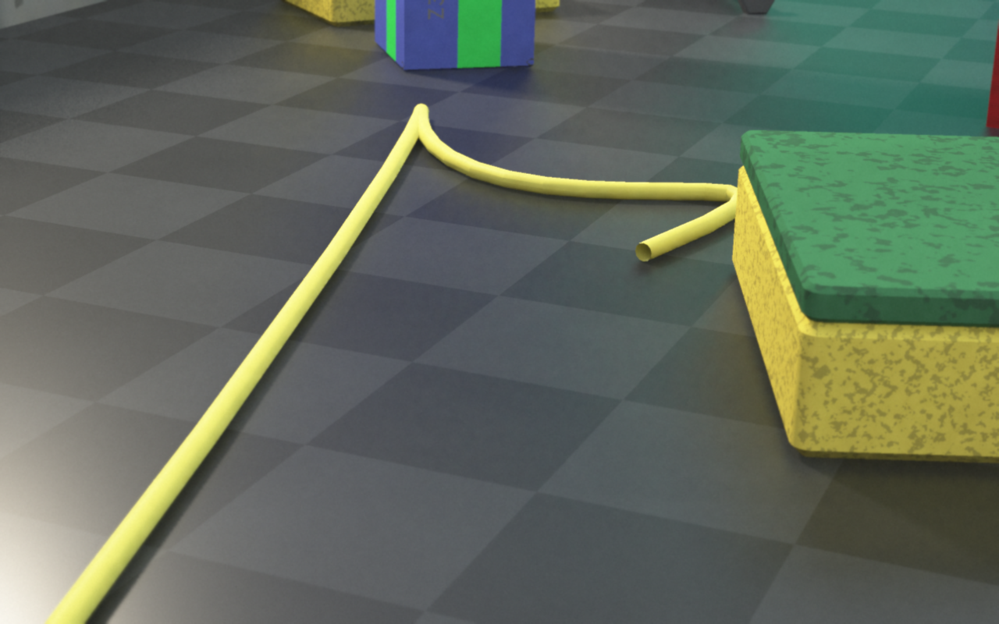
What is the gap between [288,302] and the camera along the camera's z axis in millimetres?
333

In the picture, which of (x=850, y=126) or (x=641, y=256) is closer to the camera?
(x=641, y=256)

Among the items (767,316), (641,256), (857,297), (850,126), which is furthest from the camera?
(850,126)

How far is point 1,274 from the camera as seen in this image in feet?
1.168

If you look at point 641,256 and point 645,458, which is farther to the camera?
point 641,256

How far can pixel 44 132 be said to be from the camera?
0.462 m

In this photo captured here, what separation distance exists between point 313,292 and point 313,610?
0.117 metres

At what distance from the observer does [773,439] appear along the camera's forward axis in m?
0.288

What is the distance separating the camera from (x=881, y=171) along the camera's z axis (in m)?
0.334

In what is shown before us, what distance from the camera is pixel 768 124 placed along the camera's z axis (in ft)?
1.604

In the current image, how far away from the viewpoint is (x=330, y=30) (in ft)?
1.967

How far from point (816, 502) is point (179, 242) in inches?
6.54

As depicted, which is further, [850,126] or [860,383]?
[850,126]

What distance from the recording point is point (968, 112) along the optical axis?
50.7cm

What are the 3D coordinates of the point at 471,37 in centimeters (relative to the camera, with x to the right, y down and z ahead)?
(-0.8, -8.4, 54.2)

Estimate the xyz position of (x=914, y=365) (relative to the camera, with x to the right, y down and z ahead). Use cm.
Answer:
(6.4, 0.8, 27.4)

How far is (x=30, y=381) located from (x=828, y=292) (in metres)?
0.135

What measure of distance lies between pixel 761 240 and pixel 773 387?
0.112 feet

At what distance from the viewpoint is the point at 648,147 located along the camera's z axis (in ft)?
1.516

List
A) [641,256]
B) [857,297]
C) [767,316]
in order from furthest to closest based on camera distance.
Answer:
1. [641,256]
2. [767,316]
3. [857,297]

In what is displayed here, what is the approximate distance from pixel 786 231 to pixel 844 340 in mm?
31

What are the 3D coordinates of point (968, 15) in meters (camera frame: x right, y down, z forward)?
(0.172, -0.109, 0.652)
